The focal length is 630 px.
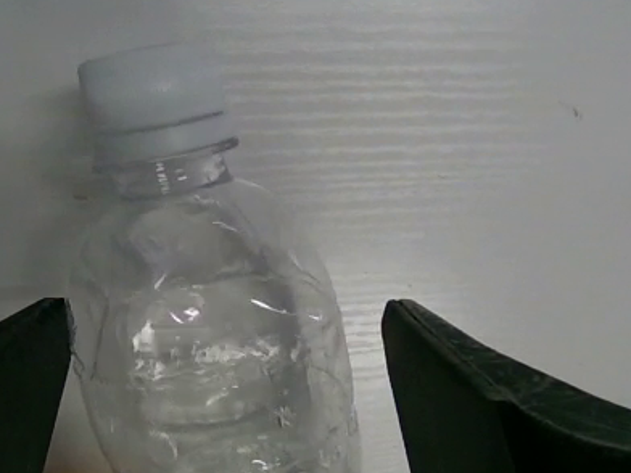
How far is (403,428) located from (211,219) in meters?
0.069

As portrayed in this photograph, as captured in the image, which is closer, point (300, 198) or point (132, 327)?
point (132, 327)

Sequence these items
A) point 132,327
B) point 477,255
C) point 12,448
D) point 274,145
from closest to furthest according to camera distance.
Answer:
point 12,448, point 132,327, point 274,145, point 477,255

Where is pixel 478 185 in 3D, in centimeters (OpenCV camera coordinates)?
(4.8, -1.5, 19.2)

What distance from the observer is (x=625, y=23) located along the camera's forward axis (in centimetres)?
18.9

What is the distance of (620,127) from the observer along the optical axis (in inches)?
7.76

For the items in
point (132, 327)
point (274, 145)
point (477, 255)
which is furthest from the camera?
point (477, 255)

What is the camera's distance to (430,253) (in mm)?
194

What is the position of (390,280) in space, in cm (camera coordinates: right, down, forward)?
(2.2, 1.3, 19.3)

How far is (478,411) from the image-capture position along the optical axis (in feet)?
0.295

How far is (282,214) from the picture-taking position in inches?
7.07

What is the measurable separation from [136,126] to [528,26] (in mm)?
112

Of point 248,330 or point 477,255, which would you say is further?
point 477,255

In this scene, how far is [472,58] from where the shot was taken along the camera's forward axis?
0.181 meters

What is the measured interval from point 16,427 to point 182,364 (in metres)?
0.050

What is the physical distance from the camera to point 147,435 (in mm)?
156

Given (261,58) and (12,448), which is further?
(261,58)

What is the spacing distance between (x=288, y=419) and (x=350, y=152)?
76 mm

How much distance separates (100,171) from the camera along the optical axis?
0.541ft

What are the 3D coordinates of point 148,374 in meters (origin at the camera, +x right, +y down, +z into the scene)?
(-0.041, 0.034, 0.153)

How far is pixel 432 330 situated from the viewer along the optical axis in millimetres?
120

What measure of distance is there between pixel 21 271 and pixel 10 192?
0.022 m

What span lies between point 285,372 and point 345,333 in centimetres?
3.2
